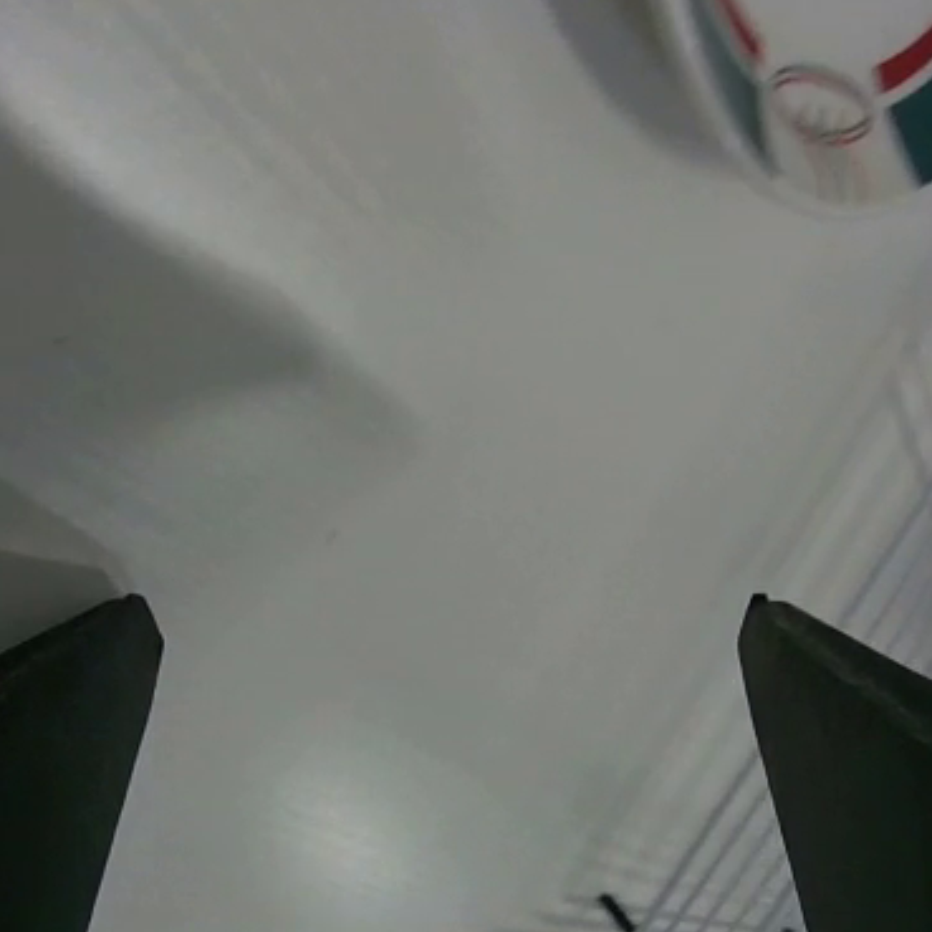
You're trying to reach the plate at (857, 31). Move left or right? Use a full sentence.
With respect to the fingers, the plate at (857, 31) is located on the right.
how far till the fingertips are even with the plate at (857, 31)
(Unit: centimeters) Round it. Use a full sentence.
The remaining forward travel before the fingers are even with the plate at (857, 31) is 13 cm.
